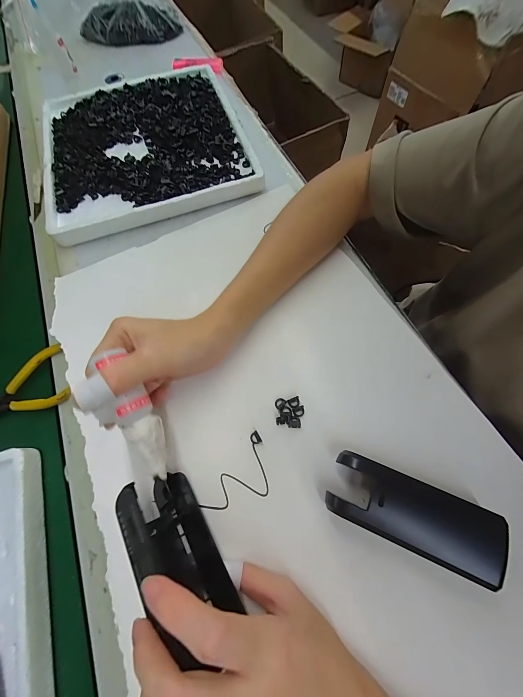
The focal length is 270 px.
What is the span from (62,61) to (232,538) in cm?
73.8

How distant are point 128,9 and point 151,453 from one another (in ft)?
2.444

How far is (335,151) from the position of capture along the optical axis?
526 mm

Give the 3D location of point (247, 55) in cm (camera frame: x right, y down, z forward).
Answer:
(-2.9, -63.8, 57.8)

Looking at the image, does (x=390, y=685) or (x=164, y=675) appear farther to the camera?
(x=390, y=685)

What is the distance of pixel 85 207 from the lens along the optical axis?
315 millimetres

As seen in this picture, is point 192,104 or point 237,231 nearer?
point 237,231

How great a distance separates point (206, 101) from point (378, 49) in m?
1.577

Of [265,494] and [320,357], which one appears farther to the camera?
[320,357]

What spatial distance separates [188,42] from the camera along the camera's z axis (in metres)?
0.477

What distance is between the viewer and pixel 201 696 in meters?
0.115

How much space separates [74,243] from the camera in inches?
11.95

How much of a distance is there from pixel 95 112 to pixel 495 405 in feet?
1.916

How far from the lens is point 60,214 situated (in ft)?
1.020

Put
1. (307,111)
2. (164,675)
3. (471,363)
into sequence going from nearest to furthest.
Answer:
(164,675)
(471,363)
(307,111)

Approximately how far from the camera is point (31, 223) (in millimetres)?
343

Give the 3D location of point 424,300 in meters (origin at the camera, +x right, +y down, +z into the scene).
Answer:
(0.228, -0.066, 0.365)

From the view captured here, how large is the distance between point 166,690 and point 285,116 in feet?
3.154

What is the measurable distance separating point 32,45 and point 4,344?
0.587 metres

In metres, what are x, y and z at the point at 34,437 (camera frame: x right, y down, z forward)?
(-0.207, 0.082, 0.247)

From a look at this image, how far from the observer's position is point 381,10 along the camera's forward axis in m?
1.159

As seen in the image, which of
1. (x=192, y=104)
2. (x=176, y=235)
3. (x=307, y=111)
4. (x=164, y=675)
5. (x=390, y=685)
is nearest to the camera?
(x=164, y=675)

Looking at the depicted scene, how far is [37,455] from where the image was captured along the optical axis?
240 millimetres
